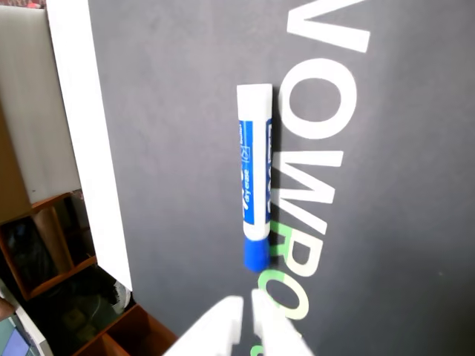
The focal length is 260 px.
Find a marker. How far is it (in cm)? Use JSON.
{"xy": [254, 96], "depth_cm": 13.1}
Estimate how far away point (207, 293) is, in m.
0.24
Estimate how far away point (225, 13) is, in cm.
14.3
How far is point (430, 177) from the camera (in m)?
0.11
